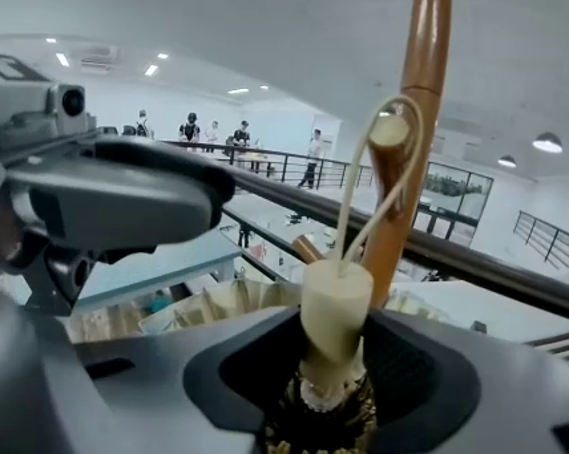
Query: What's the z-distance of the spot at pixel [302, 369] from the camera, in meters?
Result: Approx. 0.112 meters
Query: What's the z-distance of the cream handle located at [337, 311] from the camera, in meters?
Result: Approx. 0.085 meters
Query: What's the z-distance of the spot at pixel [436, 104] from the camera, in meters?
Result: Approx. 0.094 meters
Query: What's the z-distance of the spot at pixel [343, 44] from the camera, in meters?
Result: Approx. 2.468 meters
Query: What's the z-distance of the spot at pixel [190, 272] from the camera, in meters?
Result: Approx. 0.703 meters
